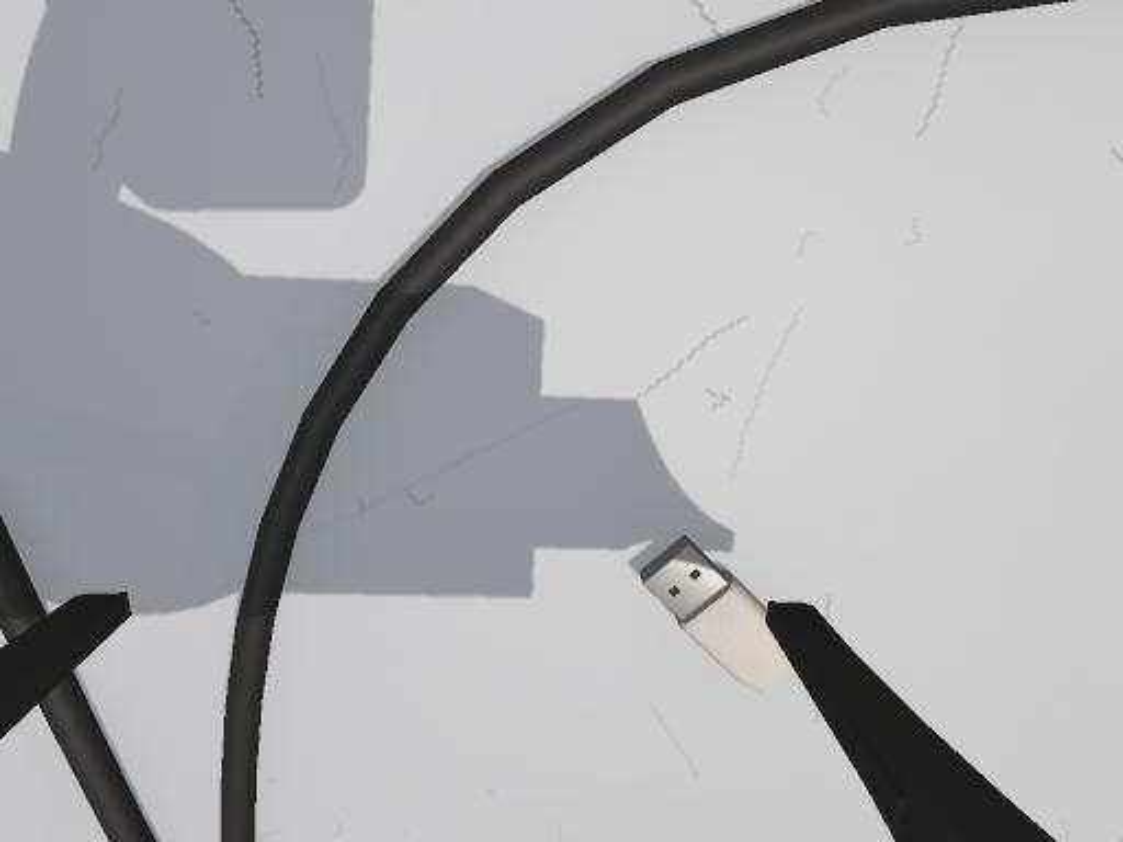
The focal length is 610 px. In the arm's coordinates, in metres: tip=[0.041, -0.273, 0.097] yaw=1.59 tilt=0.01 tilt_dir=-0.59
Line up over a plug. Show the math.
Plug: at (718, 615)
Where the gripper would land: (470, 547)
Error right in the image ≈ 0.049 m
Error up in the image ≈ -0.009 m
Image right, in the arm's axes = (cos(yaw), sin(yaw)) = (cos(1.59), sin(1.59)) = (-0.019, 1.000)
Image up, in the arm's axes = (-sin(yaw), cos(yaw)) = (-1.000, -0.019)
Move = error right × image right + error up × image up = 0.049 × (-0.019, 1.000) + (-0.009) × (-1.000, -0.019) = (0.008, 0.049) m
Target = tip + move = (0.041, -0.273) + (0.008, 0.049) = (0.049, -0.224) m
Distance to move = √(0.008² + 0.049²) = 0.050 m
Lined up before moving (within 0.02 m)? 0.050 ≥ 0.02, so no
